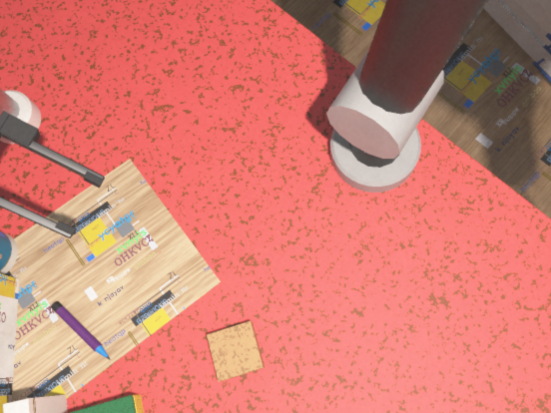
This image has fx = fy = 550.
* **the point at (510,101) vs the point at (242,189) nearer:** the point at (242,189)
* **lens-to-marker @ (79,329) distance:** 0.734 m
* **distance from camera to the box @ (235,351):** 0.700 m
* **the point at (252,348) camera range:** 0.699 m
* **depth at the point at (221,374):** 0.694 m
